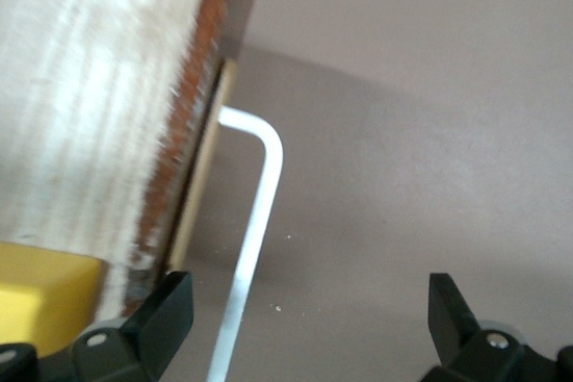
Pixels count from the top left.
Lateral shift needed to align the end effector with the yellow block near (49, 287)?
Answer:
The lateral move that lines the hand up with the yellow block near (49, 287) is 9.3 centimetres left.
